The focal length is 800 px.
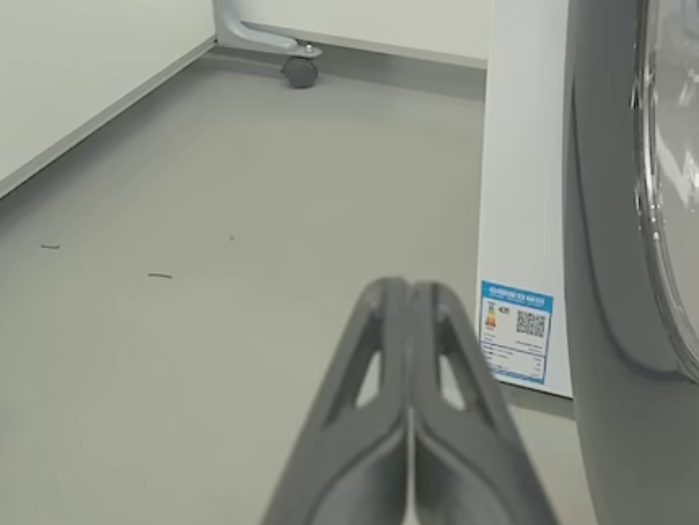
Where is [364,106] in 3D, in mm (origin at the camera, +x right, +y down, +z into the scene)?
(28, -256, 1307)

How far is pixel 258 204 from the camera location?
1057 millimetres

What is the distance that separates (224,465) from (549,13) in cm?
45.8

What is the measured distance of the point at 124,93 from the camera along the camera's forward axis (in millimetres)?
1168

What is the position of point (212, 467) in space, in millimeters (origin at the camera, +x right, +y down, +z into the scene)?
(-114, 176, 702)

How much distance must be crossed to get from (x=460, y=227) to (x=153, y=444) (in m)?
0.450

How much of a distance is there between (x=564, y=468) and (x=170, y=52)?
2.930ft

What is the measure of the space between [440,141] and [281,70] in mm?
328

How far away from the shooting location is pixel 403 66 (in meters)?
1.390

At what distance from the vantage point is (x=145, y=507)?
671mm

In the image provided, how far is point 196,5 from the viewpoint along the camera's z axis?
4.173ft

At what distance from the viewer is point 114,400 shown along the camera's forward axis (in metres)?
0.775

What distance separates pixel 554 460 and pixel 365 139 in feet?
2.152

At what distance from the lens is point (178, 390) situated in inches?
30.80

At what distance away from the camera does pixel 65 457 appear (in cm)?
72.0

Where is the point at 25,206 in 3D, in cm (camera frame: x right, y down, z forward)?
(-42.1, -7.4, 107.9)

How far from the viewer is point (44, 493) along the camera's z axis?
0.688 metres
